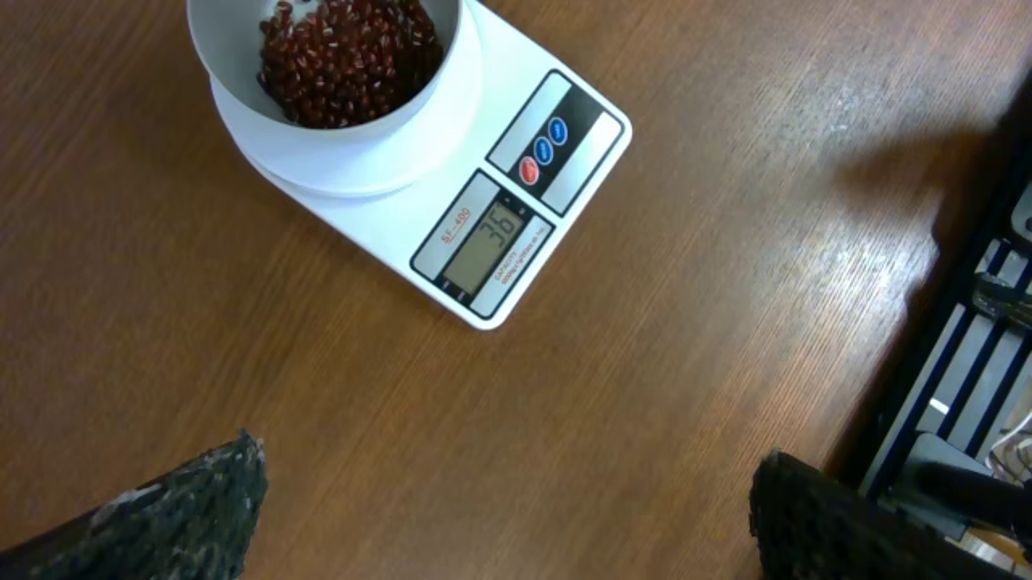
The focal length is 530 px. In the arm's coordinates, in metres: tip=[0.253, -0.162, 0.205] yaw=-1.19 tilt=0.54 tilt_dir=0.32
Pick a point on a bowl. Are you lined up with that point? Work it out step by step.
Bowl: at (231, 50)
Spot straight below the gripper: (500, 377)
Gap right in the picture: about -0.131 m
Gap up in the picture: about 0.160 m
Picture right, in the arm's axes = (cos(yaw), sin(yaw)) = (cos(-1.19), sin(-1.19)) = (0.372, -0.928)
Picture up, in the arm's axes = (-sin(yaw), cos(yaw)) = (0.928, 0.372)
Move = gap right * picture right + gap up * picture up = -0.131 * (0.372, -0.928) + 0.160 * (0.928, 0.372) = (0.100, 0.181) m
New position = tip + move = (0.253, -0.162) + (0.100, 0.181) = (0.353, 0.019) m
Distance to move = sqrt(0.100^2 + 0.181^2) = 0.207 m
Lined up (within 0.02 m)? 0.207 >= 0.02, so no
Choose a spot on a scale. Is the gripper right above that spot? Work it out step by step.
Scale: at (468, 208)
Spot straight below the gripper: (500, 377)
Gap right in the picture: about -0.019 m
Gap up in the picture: about 0.096 m
Picture right, in the arm's axes = (cos(yaw), sin(yaw)) = (cos(-1.19), sin(-1.19)) = (0.372, -0.928)
Picture up, in the arm's axes = (-sin(yaw), cos(yaw)) = (0.928, 0.372)
Move = gap right * picture right + gap up * picture up = -0.019 * (0.372, -0.928) + 0.096 * (0.928, 0.372) = (0.082, 0.053) m
New position = tip + move = (0.253, -0.162) + (0.082, 0.053) = (0.335, -0.109) m
Distance to move = sqrt(0.082^2 + 0.053^2) = 0.098 m
Lined up (within 0.02 m)? 0.098 >= 0.02, so no
